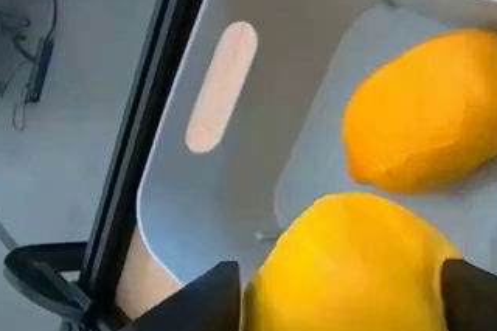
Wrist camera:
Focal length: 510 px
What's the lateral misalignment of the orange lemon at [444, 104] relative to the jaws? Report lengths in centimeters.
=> 4.1 cm to the right.
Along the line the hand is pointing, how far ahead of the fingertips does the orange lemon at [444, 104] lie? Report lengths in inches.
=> About 2.9 in.
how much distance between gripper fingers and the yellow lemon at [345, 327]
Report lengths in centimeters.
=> About 1.8 cm.
